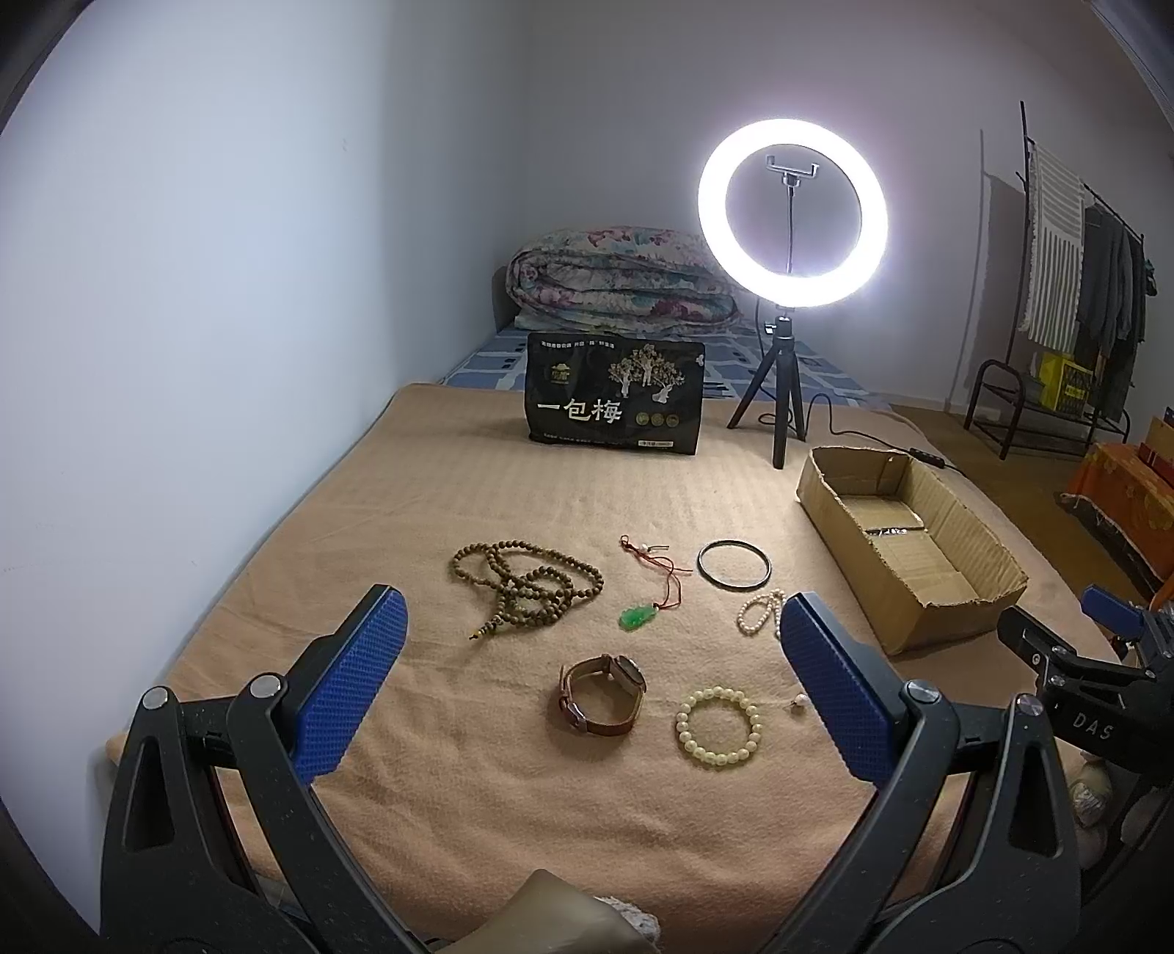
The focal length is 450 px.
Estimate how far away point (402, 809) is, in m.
0.191
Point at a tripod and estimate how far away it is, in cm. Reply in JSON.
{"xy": [791, 213], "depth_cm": 48.2}
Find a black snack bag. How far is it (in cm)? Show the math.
Position in the image: (615, 401)
Edge pixels: (525, 383), (702, 399)
Apparent size = sqrt((702 - 525)**2 + (399 - 383)**2) = 178 px
Real size ~ 23.6 cm
Distance from the camera = focal length * real size / apparent size = 450 * 23.6 / 178 = 59.7 cm
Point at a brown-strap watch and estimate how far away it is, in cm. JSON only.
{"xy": [602, 694], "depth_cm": 28.1}
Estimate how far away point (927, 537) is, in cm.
41.3
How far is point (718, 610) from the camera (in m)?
0.348
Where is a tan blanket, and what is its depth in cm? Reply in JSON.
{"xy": [514, 823], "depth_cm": 19.4}
